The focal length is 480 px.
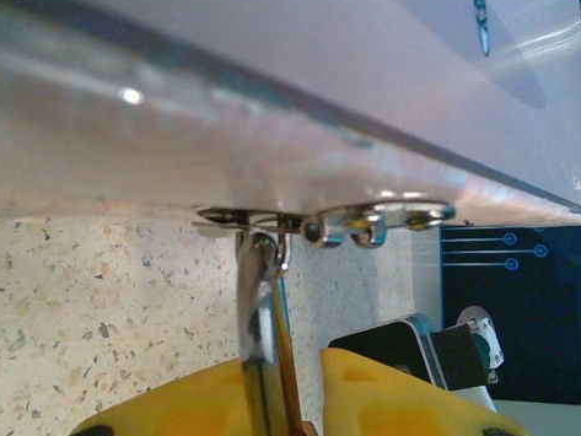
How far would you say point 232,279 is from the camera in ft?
0.67

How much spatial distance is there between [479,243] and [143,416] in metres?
0.72

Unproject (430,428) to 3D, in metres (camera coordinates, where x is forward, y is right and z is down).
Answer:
(0.069, 0.020, 0.030)

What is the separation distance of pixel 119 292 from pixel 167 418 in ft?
0.29

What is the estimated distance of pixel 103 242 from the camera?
0.473ft

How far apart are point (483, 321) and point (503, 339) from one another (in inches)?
21.01

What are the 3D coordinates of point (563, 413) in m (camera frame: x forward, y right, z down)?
(0.495, 0.280, 0.200)

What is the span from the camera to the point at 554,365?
64.1 centimetres

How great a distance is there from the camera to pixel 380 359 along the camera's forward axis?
19.4cm

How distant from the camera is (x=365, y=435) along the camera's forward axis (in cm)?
6.2

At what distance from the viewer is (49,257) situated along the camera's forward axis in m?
0.13

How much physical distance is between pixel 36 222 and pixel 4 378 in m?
0.04

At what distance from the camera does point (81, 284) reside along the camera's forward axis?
136 millimetres

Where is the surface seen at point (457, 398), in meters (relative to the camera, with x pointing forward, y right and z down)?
(0.070, 0.024, 0.026)

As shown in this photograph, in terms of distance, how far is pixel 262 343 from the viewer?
2.38 inches

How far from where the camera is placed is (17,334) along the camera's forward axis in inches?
4.67

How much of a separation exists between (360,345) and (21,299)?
128mm

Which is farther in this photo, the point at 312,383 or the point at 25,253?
the point at 312,383

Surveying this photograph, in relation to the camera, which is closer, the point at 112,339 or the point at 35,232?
the point at 35,232

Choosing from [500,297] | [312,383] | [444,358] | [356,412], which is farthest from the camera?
[500,297]

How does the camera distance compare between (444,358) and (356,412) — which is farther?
(444,358)

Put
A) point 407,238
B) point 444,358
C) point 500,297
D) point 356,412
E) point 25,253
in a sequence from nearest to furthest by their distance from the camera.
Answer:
point 356,412, point 25,253, point 444,358, point 407,238, point 500,297

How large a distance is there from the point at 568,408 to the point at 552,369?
0.15 meters
